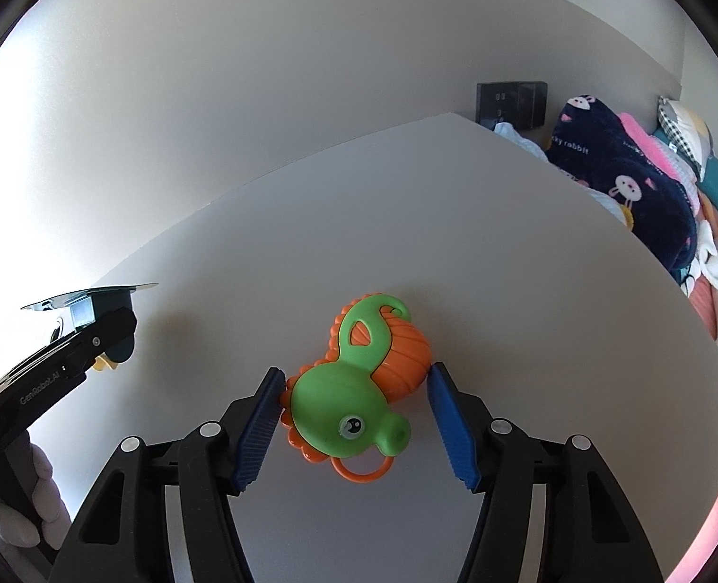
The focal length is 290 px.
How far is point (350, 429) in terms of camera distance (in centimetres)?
9.5

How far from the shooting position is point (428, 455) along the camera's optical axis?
0.114 meters

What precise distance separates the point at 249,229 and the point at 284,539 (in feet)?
0.715

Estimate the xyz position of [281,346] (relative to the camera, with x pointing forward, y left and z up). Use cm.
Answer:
(15.8, 4.4, -3.1)

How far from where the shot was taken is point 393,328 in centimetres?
11.8

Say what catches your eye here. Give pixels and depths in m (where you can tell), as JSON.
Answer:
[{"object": "navy rabbit-print blanket", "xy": [640, 189]}, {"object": "dark wall panel", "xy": [510, 104], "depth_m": 0.318}]

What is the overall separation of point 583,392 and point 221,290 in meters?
0.237

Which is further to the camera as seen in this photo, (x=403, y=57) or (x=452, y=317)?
(x=403, y=57)

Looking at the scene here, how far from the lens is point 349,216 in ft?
0.693

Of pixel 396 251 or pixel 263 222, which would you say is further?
pixel 263 222

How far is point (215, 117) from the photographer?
0.665 feet

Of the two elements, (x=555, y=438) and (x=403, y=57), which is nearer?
(x=555, y=438)

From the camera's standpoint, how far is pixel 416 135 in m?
0.274

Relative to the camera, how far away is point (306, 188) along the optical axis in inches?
9.51

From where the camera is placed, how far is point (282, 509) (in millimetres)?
106

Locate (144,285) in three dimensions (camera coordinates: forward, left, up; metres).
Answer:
(0.207, 0.191, 0.007)

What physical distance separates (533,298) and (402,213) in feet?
0.357

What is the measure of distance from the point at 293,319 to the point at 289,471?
8.6 centimetres
